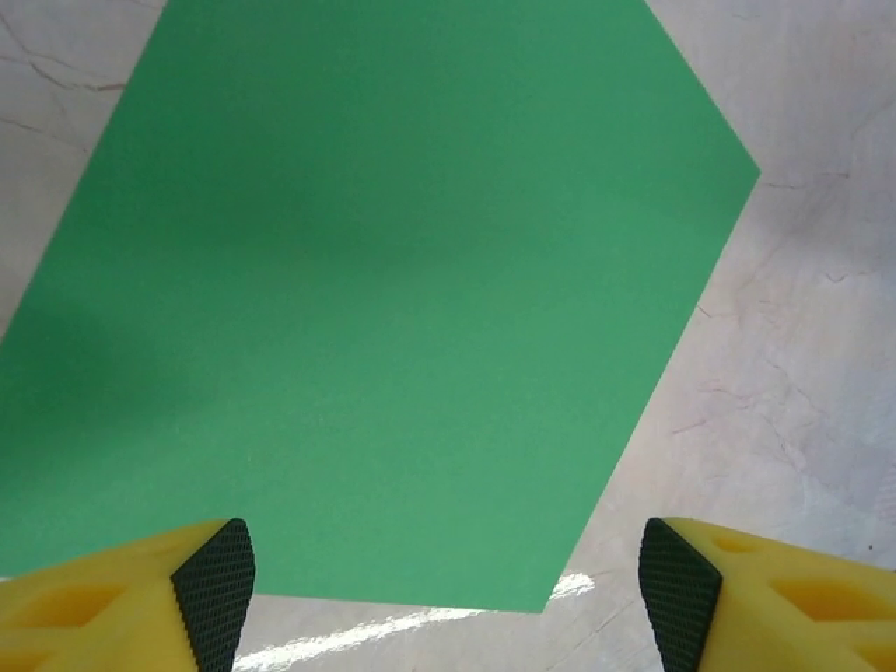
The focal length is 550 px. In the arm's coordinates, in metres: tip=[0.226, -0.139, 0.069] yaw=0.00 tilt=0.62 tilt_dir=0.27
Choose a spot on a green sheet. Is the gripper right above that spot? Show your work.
Green sheet: at (368, 283)
Spot straight below the gripper: (320, 430)
Offset right in the picture ≈ 0.014 m
Offset up in the picture ≈ 0.035 m
Picture right, in the arm's axes = (cos(yaw), sin(yaw)) = (cos(0.00), sin(0.00)) = (1.000, 0.000)
Picture up, in the arm's axes = (-sin(yaw), cos(yaw)) = (0.000, 1.000)
Move = offset right · picture right + offset up · picture up = 0.014 · (1.000, 0.000) + 0.035 · (0.000, 1.000) = (0.014, 0.035) m
Target = tip + move = (0.226, -0.139) + (0.014, 0.035) = (0.240, -0.104) m
Distance to move = √(0.014² + 0.035²) = 0.038 m
Lined up (within 0.02 m)? 0.038 ≥ 0.02, so no
